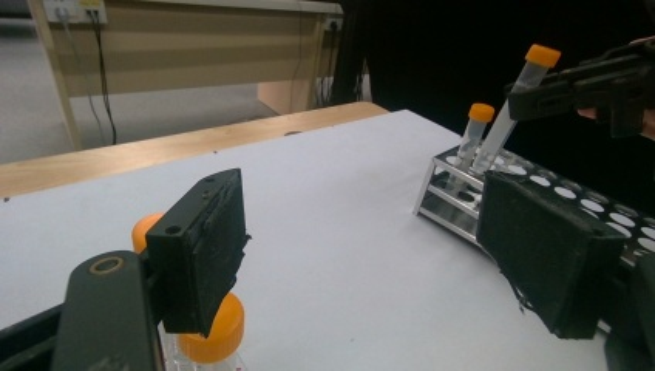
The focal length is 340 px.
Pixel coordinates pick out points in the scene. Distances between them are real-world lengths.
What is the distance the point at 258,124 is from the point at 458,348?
1.422 ft

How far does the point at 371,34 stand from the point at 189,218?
1.59 meters

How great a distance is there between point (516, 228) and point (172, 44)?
1588 millimetres

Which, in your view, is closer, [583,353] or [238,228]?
[238,228]

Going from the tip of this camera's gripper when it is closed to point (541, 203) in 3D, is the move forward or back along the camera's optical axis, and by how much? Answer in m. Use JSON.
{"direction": "back", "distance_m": 0.035}

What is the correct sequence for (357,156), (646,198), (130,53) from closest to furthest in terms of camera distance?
(357,156), (646,198), (130,53)

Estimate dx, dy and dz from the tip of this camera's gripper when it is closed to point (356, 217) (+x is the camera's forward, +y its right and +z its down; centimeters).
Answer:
(24.6, 2.1, 3.2)

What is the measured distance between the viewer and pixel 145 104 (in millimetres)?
2087

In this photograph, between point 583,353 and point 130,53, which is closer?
point 583,353

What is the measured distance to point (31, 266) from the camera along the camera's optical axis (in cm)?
24.8

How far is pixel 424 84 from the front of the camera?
132.3 centimetres

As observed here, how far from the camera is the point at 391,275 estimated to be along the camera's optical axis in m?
0.30

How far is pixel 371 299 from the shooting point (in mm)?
271

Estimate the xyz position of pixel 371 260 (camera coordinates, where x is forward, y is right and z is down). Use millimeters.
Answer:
(308, 40, 69)

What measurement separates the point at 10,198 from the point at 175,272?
0.35 m

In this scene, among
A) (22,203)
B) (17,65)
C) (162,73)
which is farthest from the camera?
(17,65)

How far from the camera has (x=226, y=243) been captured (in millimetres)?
81

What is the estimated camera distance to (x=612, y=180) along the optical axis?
0.92 m

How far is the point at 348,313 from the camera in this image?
0.842ft

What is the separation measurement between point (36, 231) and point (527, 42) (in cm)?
119.0

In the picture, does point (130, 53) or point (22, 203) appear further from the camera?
point (130, 53)

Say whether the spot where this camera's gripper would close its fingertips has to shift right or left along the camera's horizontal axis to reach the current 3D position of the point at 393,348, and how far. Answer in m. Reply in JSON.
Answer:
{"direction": "right", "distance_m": 0.037}

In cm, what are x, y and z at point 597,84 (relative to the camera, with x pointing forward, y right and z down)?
(23.2, 18.8, -7.1)

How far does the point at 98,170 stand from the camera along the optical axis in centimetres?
38.7

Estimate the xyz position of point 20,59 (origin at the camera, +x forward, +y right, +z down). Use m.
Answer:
(2.463, -2.264, -0.931)

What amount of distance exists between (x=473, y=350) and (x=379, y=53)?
4.668ft

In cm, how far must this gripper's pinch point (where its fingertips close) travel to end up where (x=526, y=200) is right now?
4.9
